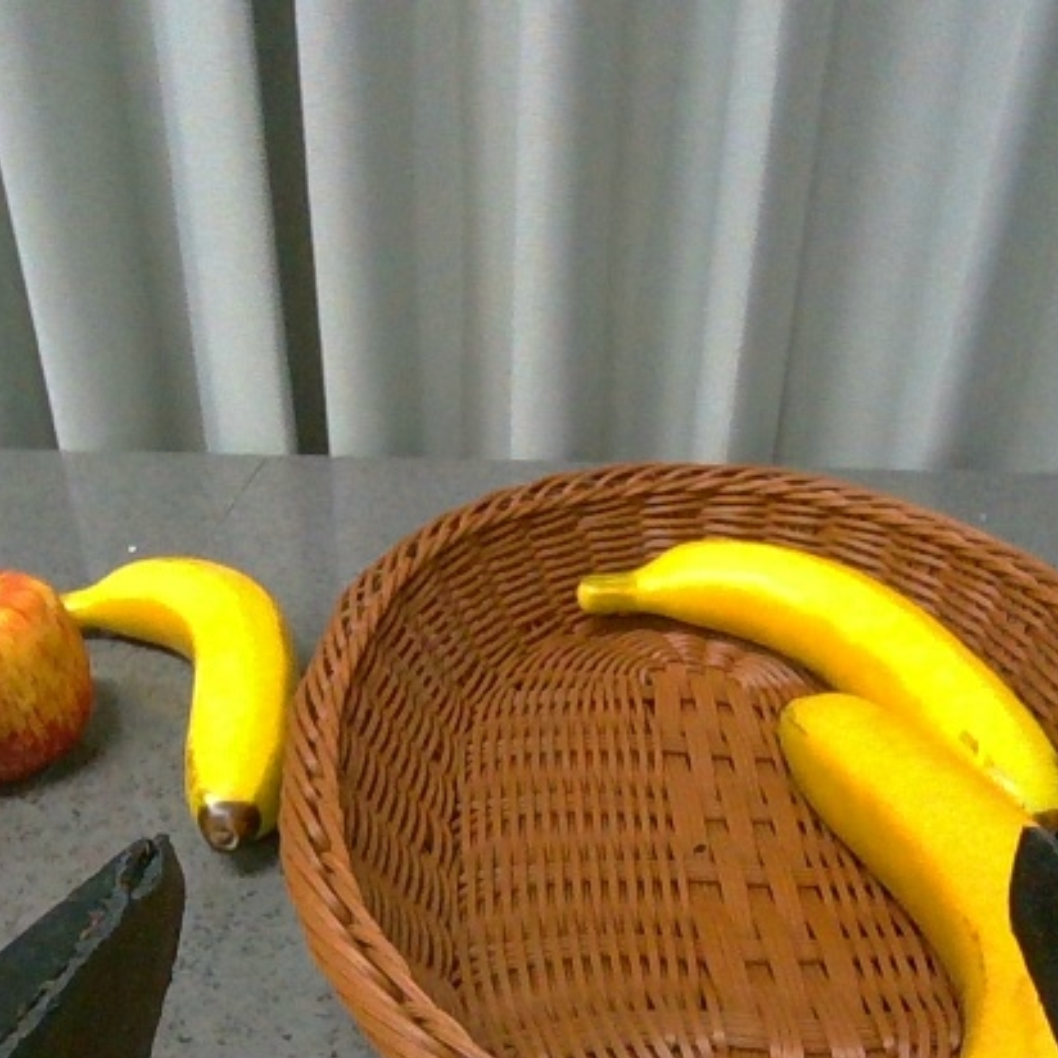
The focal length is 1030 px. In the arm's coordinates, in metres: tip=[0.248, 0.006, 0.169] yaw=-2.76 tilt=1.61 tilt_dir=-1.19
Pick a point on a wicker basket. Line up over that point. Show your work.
Wicker basket: pixel (430, 848)
Spot straight below the gripper: below the picture
Offset right in the picture ~ -0.027 m
Offset up in the picture ~ 0.162 m
Picture right, in the arm's axes = (cos(yaw), sin(yaw)) = (cos(-2.76), sin(-2.76)) = (-0.928, -0.372)
Picture up, in the arm's axes = (-sin(yaw), cos(yaw)) = (0.372, -0.928)
Move = offset right * picture right + offset up * picture up = -0.027 * (-0.928, -0.372) + 0.162 * (0.372, -0.928) = (0.085, -0.140) m
New position = tip + move = (0.248, 0.006) + (0.085, -0.140) = (0.333, -0.134) m
Length of the move = sqrt(0.085**2 + (-0.140)**2) = 0.164 m
Lined up before the move (within 0.02 m)? 0.164 >= 0.02, so no
